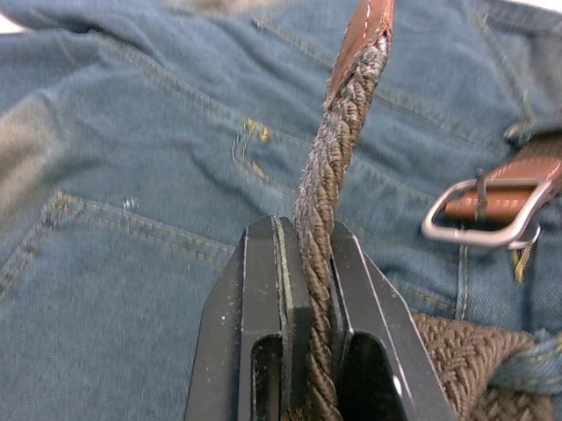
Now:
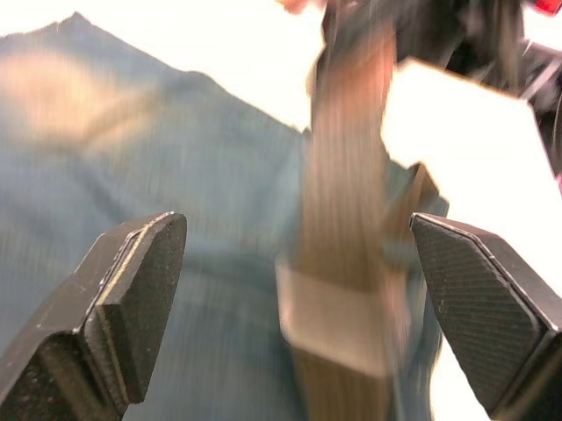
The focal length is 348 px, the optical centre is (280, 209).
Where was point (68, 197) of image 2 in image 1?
[234, 45]
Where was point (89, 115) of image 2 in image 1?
out of view
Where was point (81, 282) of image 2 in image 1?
on the gripper
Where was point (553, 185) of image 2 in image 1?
out of view
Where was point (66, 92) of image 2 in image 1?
out of view
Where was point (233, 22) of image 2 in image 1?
out of view
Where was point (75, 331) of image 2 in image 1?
on the gripper
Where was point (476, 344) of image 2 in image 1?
on the gripper
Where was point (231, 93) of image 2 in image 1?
out of view
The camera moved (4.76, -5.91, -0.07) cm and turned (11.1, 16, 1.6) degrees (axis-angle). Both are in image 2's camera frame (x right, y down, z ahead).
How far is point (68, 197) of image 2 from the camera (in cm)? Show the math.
Match in image 1: (234, 45)
Lens distortion: small
Without the rotation = (234, 45) rotated by (-11.1, -16, -1.6) degrees = (132, 115)
Shift in y = 115 - 197 = -82 px
Pixels from centre = 115 - 209 = -94 px
Depth = (focal length * move down - pixels from centre * move ahead) / shift = (348 * (-5.91) - (-94) * (-0.07)) / (-82) = (-2056.68 - 6.58) / (-82) = -2063.26 / (-82) = 25.2 cm
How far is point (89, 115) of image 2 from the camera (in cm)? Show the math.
Match in image 1: out of view, so can't triangulate
Depth ≈ 31.8 cm
